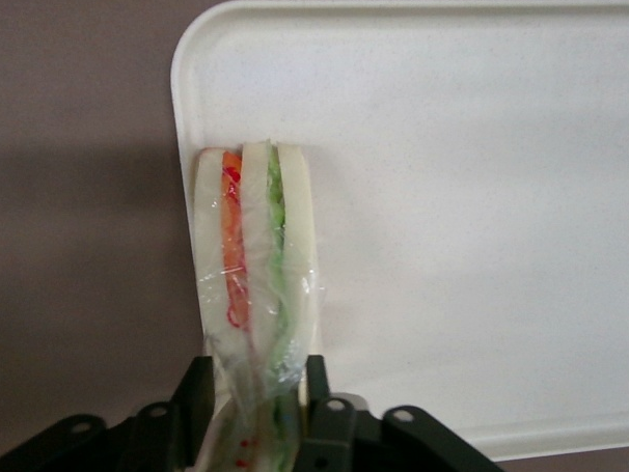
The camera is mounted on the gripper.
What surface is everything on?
It is a plain, brownish-grey surface.
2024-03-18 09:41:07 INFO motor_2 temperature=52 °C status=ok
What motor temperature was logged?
52 °C
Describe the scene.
A black gripper is at the bottom of the view, around a sandwich in clear plastic wrap. The sandwich has white bread with red-orange and green fillings, and it is over the left side of a white tray. The tray rests on a plain brownish surface.
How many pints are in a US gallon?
8 pints
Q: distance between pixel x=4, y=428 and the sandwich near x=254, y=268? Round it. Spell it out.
Eight inches.
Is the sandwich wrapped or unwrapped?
Wrapped in clear plastic
